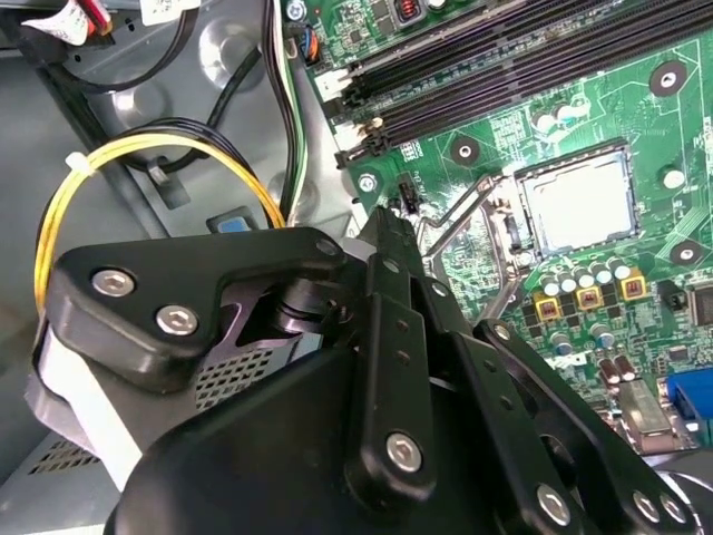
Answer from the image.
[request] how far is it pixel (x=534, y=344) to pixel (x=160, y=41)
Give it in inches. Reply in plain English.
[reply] Pixel (x=534, y=344) and pixel (x=160, y=41) sit about 8.9 inches from each other.
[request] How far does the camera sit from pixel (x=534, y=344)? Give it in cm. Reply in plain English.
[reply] Along the camera's viewing axis, pixel (x=534, y=344) is 22.4 centimetres out.
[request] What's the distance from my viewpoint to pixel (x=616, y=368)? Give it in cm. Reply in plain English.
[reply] Pixel (x=616, y=368) lies at roughly 21.6 centimetres from the camera.
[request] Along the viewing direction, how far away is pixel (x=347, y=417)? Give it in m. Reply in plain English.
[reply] Along the camera's viewing axis, pixel (x=347, y=417) is 0.072 metres out.
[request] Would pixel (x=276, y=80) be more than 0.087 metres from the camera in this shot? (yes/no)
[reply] Yes.
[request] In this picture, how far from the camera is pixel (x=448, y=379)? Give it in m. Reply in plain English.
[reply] Relative to the camera, pixel (x=448, y=379) sits at a depth of 0.097 metres.
